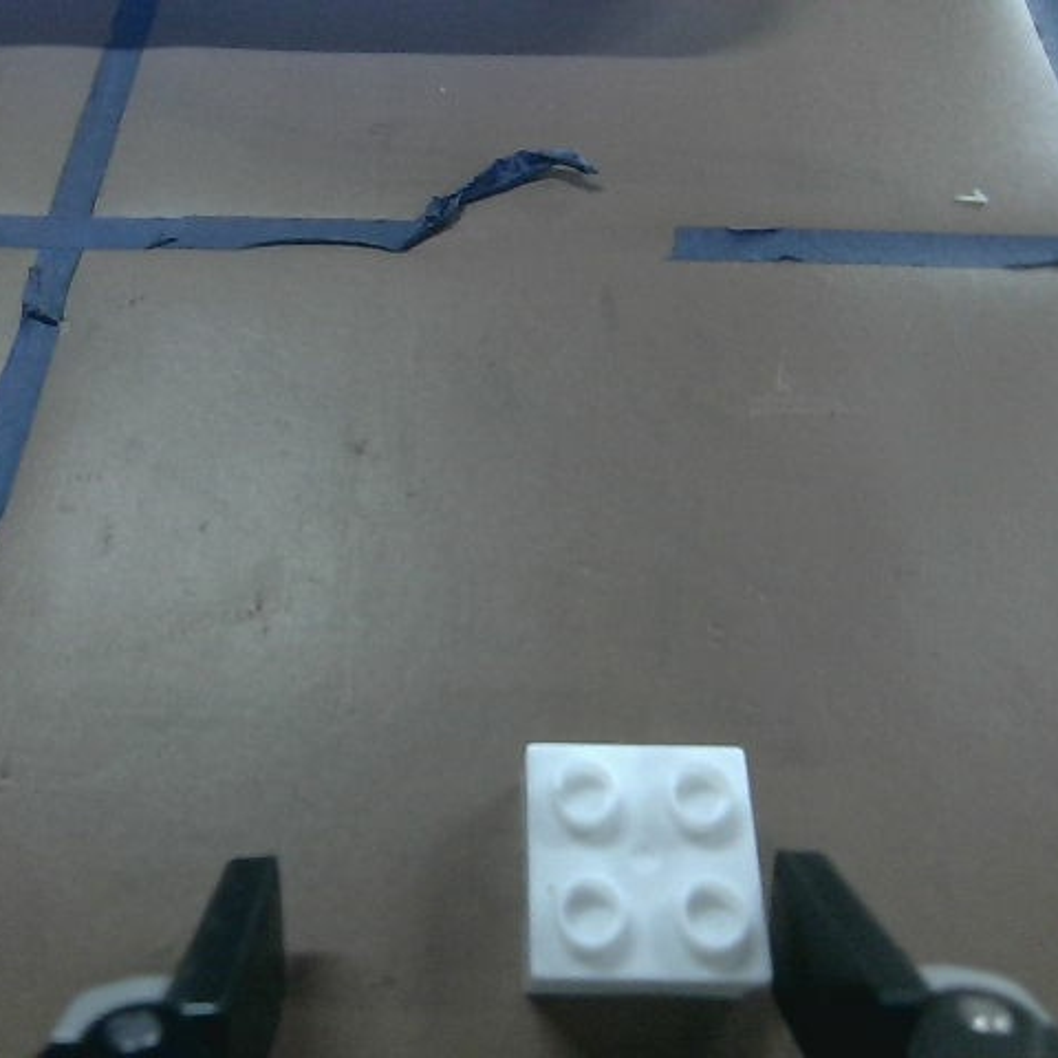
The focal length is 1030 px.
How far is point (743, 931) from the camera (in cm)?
13.6
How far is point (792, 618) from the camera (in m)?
0.18
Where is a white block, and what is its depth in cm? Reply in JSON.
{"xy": [646, 904], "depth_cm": 14.0}
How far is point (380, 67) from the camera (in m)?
0.26
